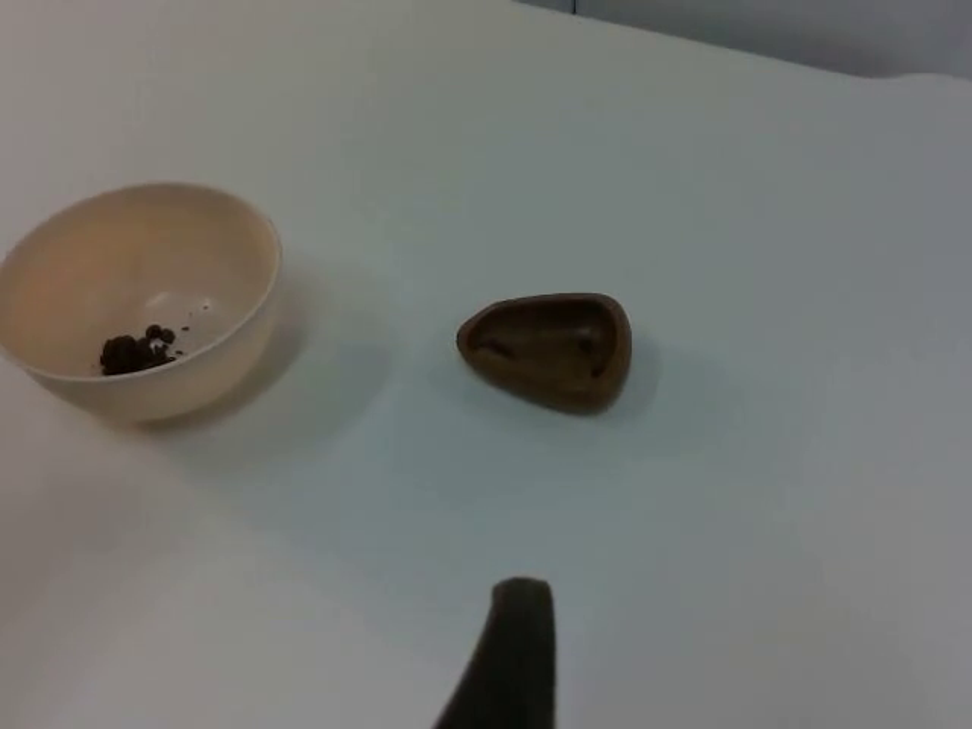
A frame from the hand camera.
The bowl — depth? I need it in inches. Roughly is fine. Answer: 21 inches
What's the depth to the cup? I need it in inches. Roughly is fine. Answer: 20 inches
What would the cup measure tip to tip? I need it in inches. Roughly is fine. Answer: 4 inches
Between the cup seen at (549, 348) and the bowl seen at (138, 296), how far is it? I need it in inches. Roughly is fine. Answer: 9 inches
